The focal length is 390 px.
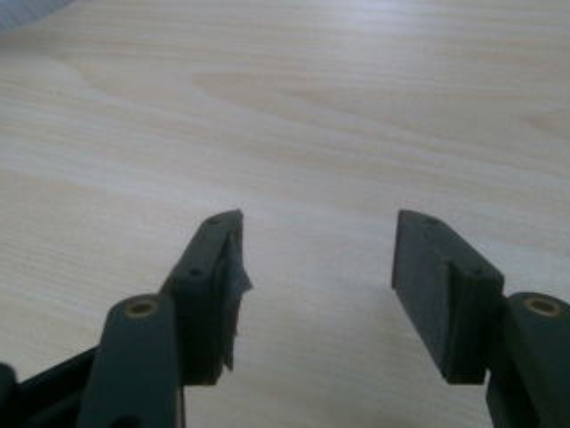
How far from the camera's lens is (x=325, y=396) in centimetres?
12.4

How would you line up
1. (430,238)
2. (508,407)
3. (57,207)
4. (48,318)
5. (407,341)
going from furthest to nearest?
(57,207) → (48,318) → (407,341) → (430,238) → (508,407)

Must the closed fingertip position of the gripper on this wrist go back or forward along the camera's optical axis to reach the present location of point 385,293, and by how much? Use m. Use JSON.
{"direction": "forward", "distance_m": 0.021}

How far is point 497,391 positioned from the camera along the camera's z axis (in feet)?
0.23

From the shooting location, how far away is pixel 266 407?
0.411ft

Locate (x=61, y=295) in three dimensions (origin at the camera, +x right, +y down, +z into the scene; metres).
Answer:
(-0.088, 0.032, 0.152)

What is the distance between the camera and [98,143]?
0.589 ft

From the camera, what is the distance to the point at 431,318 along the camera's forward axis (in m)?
0.08

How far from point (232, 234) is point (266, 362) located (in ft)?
0.19

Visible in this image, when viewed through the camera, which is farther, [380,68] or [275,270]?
[380,68]

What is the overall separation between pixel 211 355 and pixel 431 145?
120mm

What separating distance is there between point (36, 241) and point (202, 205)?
7.4 cm

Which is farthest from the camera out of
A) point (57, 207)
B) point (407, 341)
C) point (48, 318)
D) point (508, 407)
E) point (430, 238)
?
point (57, 207)

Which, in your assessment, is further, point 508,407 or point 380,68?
point 380,68

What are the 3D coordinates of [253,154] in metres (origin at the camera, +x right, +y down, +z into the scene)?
(-0.013, -0.025, 0.164)

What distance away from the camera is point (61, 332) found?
0.15 metres

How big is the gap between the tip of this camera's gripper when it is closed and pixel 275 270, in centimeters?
3.6

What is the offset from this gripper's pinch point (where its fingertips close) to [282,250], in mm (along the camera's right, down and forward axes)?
(-10, 7, 33)

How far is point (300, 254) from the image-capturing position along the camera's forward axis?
0.472 ft

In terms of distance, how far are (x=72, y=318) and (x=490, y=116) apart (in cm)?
18.2

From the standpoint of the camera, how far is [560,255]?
0.424 feet

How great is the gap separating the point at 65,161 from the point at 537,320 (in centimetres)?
18.9

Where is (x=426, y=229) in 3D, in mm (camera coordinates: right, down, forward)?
(32, 3, 89)

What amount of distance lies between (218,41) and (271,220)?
103 mm

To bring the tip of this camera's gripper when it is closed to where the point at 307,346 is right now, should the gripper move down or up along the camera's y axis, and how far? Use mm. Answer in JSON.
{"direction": "down", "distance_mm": 38}

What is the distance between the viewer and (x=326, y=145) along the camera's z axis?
0.526ft
